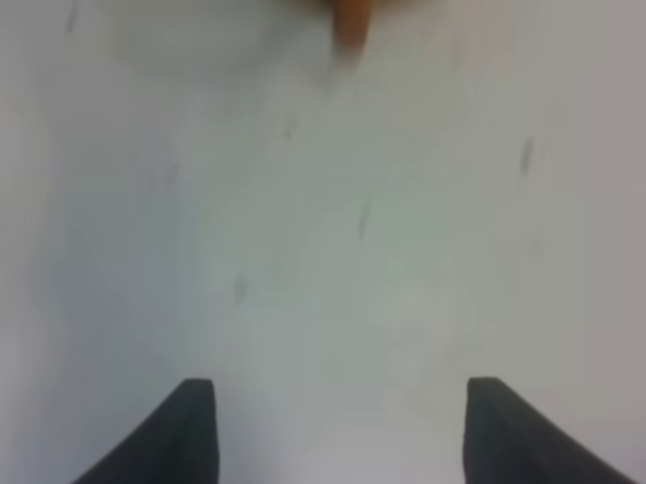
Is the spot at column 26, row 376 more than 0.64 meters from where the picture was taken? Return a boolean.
false
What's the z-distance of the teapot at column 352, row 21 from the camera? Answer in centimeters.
27.2
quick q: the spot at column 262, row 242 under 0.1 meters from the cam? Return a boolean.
false
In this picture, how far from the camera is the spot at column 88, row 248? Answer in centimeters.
30.8
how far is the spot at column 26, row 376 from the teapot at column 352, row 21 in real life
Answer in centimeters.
24.7
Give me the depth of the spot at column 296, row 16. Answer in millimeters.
274
